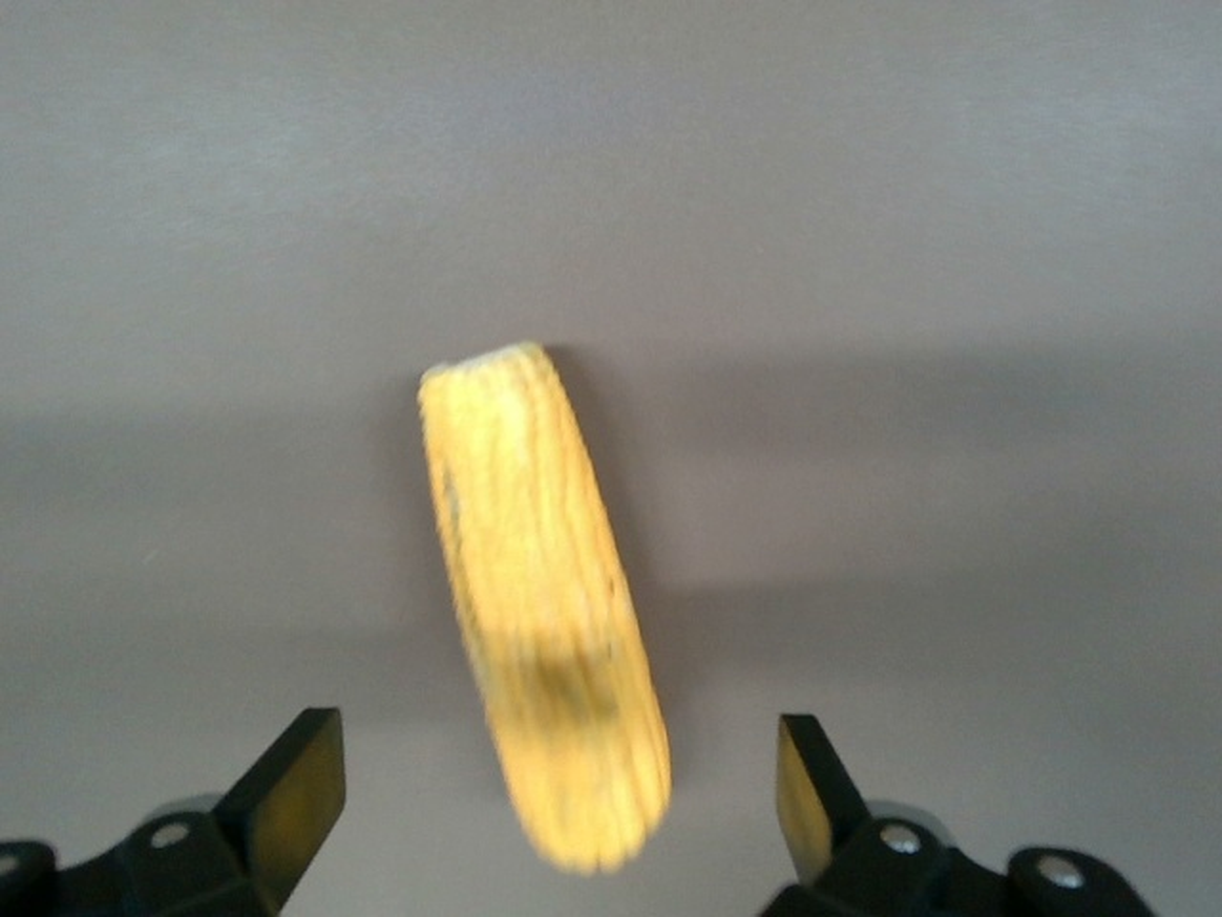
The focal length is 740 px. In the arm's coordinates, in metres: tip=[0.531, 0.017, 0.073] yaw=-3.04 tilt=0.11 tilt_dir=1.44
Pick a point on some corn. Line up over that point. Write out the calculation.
Corn: pixel (531, 562)
Where the gripper would land: (577, 653)
Error right in the picture: about -0.011 m
Error up in the picture: about 0.026 m
Picture right, in the arm's axes = (cos(yaw), sin(yaw)) = (cos(-3.04), sin(-3.04)) = (-0.995, -0.101)
Picture up, in the arm's axes = (-sin(yaw), cos(yaw)) = (0.101, -0.995)
Move = error right * picture right + error up * picture up = -0.011 * (-0.995, -0.101) + 0.026 * (0.101, -0.995) = (0.014, -0.025) m
Goal = tip + move = (0.531, 0.017) + (0.014, -0.025) = (0.545, -0.008) m
Distance to move = sqrt(0.014^2 + (-0.025)^2) = 0.029 m
Lined up before the move (within 0.02 m)? 0.029 >= 0.02, so no
